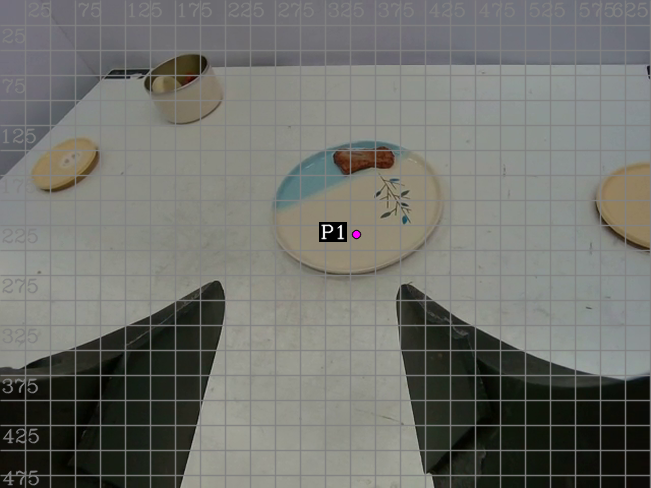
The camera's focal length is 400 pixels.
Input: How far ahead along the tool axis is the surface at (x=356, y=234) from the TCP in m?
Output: 0.223 m.
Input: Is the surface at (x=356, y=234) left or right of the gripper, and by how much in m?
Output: Right 0.040 m.
